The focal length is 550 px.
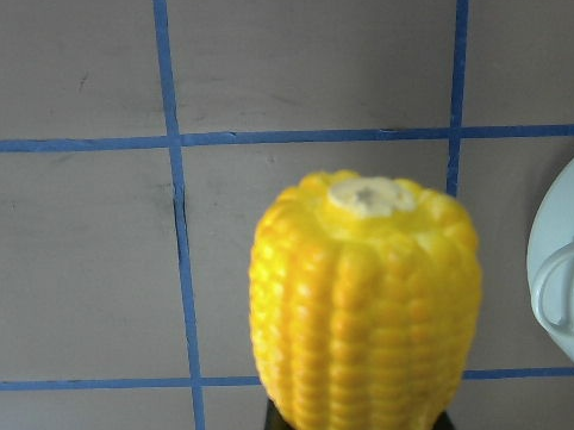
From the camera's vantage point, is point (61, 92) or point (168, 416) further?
point (168, 416)

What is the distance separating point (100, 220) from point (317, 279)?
0.43 metres

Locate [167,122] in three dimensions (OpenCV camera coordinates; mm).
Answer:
(-101, -78, 469)

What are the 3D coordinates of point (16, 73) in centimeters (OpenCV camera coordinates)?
(-22.3, -11.7, 46.0)

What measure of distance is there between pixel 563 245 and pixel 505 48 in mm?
167

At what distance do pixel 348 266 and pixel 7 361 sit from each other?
0.54 m

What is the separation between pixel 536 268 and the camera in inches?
18.03

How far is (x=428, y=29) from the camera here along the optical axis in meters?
0.44

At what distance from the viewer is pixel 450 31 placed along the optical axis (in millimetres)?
441

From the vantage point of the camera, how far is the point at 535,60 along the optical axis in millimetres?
445

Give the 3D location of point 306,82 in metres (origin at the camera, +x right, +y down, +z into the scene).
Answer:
(0.016, -0.110, 0.456)

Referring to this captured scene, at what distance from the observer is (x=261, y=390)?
21.50 inches

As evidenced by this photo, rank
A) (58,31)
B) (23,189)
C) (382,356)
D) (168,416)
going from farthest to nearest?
(168,416)
(23,189)
(58,31)
(382,356)

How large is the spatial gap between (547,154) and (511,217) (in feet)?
0.20

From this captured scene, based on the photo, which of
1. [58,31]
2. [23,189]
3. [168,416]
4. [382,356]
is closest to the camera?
[382,356]

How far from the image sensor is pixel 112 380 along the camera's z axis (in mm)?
547

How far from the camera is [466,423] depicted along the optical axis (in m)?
0.55

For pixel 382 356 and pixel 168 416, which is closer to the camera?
pixel 382 356

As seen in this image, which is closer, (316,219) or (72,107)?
(316,219)

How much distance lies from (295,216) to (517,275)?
0.44m

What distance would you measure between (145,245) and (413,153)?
0.828 ft

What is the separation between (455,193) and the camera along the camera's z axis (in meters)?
0.48

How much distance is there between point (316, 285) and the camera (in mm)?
107
